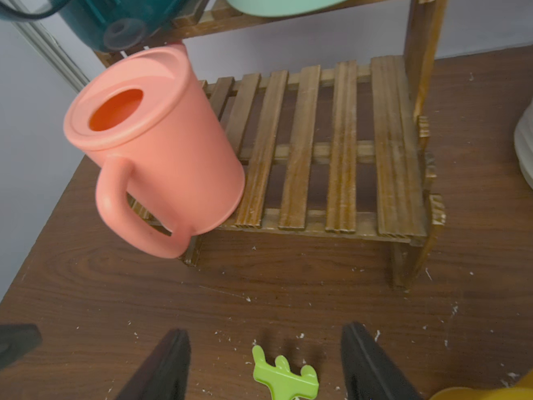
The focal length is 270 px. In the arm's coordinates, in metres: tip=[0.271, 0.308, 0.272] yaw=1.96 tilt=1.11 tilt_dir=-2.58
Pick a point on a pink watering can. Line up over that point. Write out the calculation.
Pink watering can: pixel (142, 124)
Going straight down, the gripper lands at: (333, 377)
Error right in the picture ≈ -0.066 m
Error up in the picture ≈ 0.109 m
Picture right, in the arm's axes = (cos(yaw), sin(yaw)) = (cos(1.96), sin(1.96)) = (-0.379, 0.925)
Picture up, in the arm's axes = (-sin(yaw), cos(yaw)) = (-0.925, -0.379)
Move = error right · picture right + error up · picture up = -0.066 · (-0.379, 0.925) + 0.109 · (-0.925, -0.379) = (-0.076, -0.102) m
New position = tip + move = (0.271, 0.308) + (-0.076, -0.102) = (0.195, 0.206) m
Distance to move = √((-0.076)² + (-0.102)²) = 0.127 m
Lined up already (within 0.02 m)? 0.127 ≥ 0.02, so no
